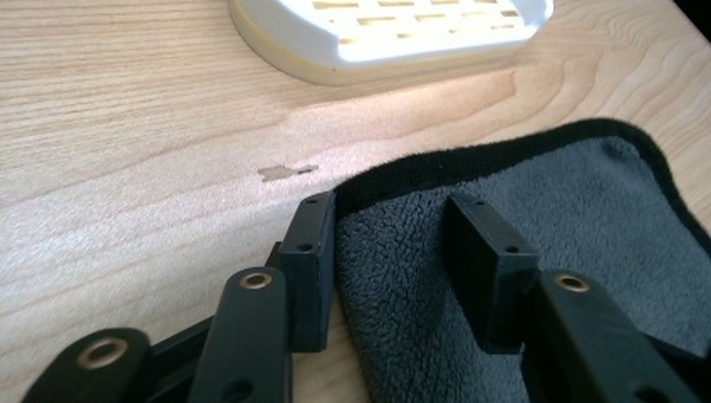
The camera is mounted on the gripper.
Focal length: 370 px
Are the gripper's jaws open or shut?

Open

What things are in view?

A dark grey cloth with a black edge, a white slotted object and black gripper fingers are on or above a light wooden surface.

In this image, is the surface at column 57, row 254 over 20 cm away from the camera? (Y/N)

N.

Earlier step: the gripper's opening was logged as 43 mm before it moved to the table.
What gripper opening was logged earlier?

The logged gripper opening was 43 mm.

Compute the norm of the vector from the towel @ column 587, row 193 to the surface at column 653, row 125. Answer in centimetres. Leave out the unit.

12.7

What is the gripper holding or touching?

Possibly the cloth's edge; grip unclear

